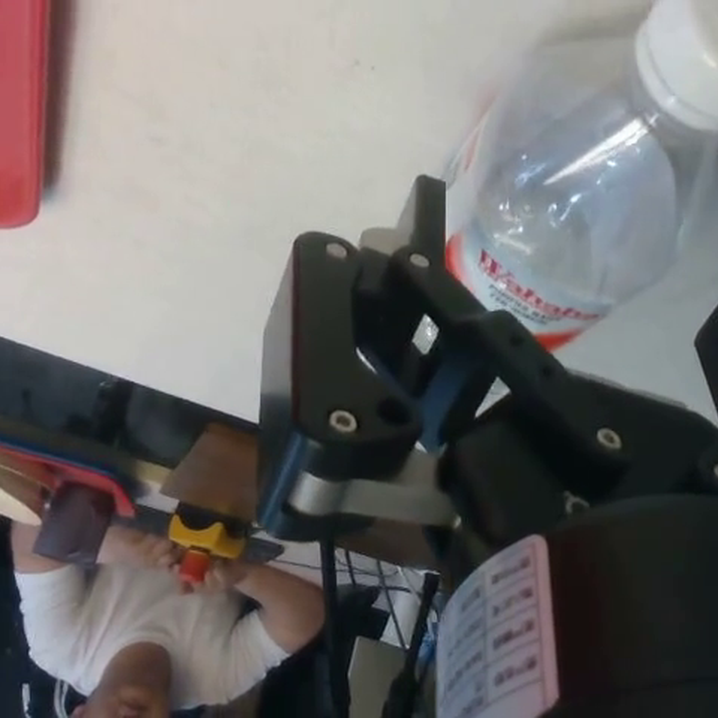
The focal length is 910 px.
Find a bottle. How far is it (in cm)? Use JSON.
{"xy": [590, 163], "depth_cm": 22.3}
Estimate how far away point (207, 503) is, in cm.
115.3
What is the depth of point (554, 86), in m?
0.230
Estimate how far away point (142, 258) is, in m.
0.434
